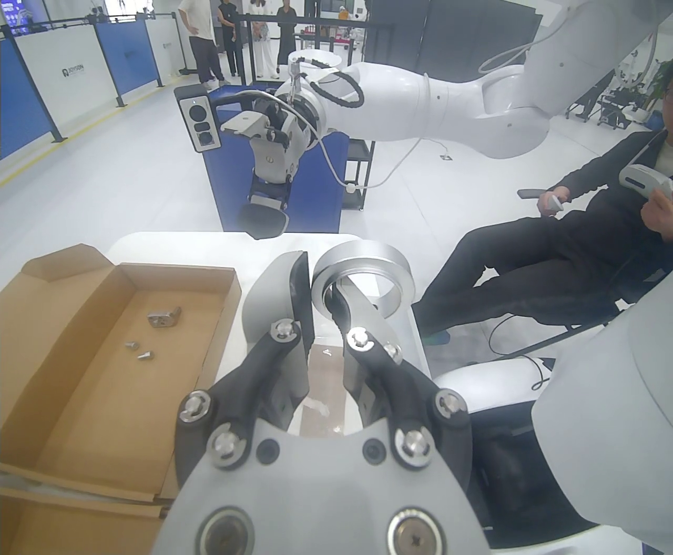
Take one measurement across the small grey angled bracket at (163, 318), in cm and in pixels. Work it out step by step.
Real size ~ 4.9 cm
Endpoints: (149, 322), (179, 315)
Size in pixels = sqrt((179 - 149)**2 + (322 - 315)**2) = 31 px
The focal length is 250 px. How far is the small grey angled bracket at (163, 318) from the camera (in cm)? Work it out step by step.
Distance from the camera = focal length * real size / size in pixels = 250 * 4.9 / 31 = 39.5 cm
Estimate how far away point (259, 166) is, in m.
0.30
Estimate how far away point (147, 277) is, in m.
0.46
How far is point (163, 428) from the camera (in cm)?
32.3
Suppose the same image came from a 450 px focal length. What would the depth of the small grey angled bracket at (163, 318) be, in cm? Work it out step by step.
Distance from the camera = focal length * real size / size in pixels = 450 * 4.9 / 31 = 71.1 cm
